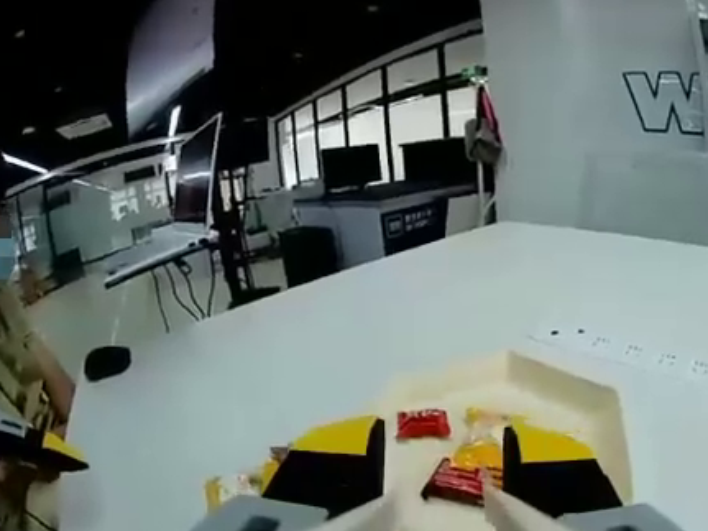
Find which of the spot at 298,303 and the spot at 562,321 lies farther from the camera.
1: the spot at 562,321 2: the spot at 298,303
2

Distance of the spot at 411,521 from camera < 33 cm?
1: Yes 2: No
1

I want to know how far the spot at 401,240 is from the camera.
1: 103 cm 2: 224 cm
2

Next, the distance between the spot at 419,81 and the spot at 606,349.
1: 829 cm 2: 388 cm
2

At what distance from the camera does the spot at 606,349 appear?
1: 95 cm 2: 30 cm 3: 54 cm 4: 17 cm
2

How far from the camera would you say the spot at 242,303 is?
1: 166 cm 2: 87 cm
2

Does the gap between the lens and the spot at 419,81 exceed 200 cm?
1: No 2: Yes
2

